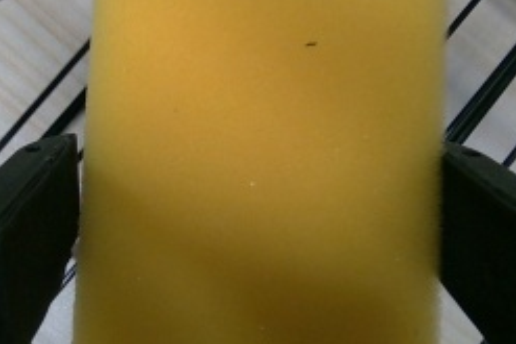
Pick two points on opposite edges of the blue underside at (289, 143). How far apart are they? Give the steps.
Real span ≈ 6.6 cm
Edges: (87, 139), (440, 146)
Span in pixels = √((440 − 87)² + (146 − 139)²) = 353 px
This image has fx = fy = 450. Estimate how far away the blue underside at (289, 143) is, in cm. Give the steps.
Depth = focal length × real span ÷ span in pixels = 450 × 6.6 ÷ 353 = 8.4 cm
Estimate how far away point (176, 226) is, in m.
0.08
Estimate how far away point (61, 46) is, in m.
0.15
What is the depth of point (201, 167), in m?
0.08
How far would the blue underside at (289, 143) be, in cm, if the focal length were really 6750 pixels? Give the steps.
Depth = focal length × real span ÷ span in pixels = 6750 × 6.6 ÷ 353 = 126.2 cm
